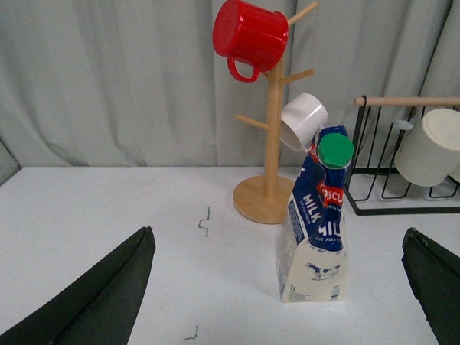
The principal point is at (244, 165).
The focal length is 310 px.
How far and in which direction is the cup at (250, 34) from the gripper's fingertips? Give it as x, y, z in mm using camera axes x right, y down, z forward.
(-3, -169, 242)
